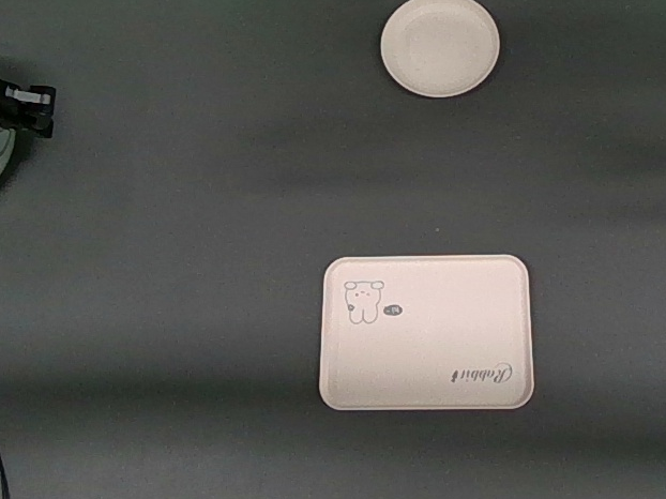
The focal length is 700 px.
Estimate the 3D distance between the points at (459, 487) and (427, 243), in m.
0.342
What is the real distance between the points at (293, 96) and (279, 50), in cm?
9.2
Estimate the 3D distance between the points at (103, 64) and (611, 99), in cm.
86.2
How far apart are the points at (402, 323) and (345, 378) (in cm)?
11.1
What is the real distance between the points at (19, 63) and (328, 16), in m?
0.540
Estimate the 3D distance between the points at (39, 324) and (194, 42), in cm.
51.2
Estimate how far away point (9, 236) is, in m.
1.101
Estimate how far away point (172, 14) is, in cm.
122.9
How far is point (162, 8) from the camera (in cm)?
123.5
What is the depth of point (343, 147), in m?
1.129
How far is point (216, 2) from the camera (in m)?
1.232
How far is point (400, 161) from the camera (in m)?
1.115
